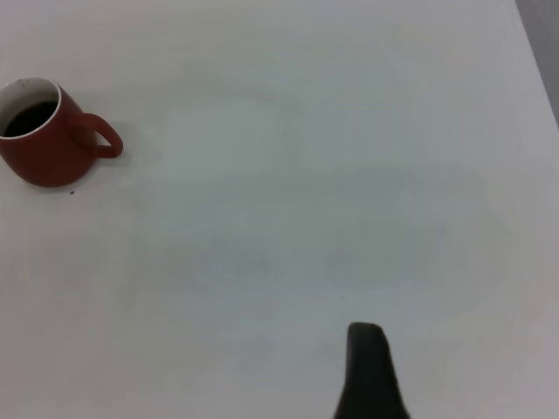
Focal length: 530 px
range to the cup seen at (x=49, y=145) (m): 0.533
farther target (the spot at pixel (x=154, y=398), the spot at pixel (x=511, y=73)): spot at pixel (x=511, y=73)
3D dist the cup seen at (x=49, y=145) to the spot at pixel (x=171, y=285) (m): 0.186
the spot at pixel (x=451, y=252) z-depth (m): 0.524
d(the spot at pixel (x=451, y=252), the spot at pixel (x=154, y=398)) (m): 0.310
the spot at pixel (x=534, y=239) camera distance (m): 0.527
